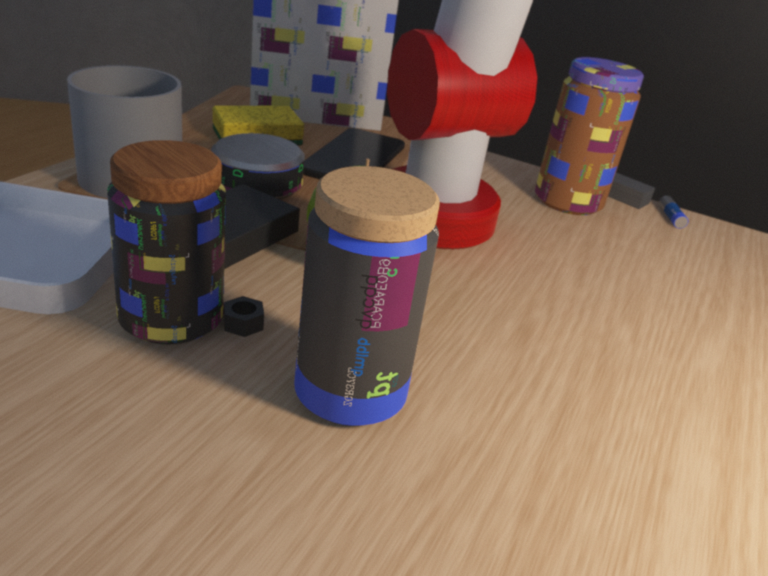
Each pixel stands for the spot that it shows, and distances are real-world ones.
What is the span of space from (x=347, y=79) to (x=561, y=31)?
0.414 m

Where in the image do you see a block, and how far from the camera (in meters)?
(631,191), 0.741 meters

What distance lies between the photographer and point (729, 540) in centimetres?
36.9

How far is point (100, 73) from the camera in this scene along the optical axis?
0.614m

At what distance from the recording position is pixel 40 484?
34.1cm

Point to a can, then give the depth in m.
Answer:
[261, 163], 0.616 m

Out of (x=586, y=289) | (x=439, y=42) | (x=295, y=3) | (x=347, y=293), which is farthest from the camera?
(x=295, y=3)

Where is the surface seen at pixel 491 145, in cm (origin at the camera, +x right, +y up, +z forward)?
(17.9, 23.6, 116.6)

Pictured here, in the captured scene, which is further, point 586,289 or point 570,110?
point 570,110

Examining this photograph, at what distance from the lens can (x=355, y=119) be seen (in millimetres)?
826

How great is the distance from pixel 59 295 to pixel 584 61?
50.4 centimetres

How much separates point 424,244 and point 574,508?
163 mm

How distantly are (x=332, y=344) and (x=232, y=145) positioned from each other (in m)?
0.334

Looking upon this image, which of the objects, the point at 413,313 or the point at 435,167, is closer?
the point at 413,313

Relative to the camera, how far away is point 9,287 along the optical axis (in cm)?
44.6

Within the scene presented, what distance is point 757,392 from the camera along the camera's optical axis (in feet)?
1.597

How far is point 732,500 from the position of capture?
0.395 m

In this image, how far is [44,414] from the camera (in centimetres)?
38.1

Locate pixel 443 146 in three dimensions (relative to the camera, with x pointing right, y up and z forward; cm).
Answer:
(4.9, 11.7, 57.9)
